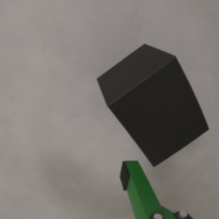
- Say how far the spot at (61, 130) is from the box at (153, 102).
- 110 mm.
- Would the box at (153, 102) be more than 300 mm from the camera in this shot? Return a boolean.
- False
- Is the spot at (88, 172) in excess of 400 mm from the lens? Return a boolean.
- False
- What is the distance between the spot at (68, 203) and the spot at (104, 136), measured point to point?
- 114 mm.
- depth from camera for the spot at (61, 130)
- 210 mm.
- Distance between the spot at (8, 215) and the spot at (3, 194) please
- 49 mm.
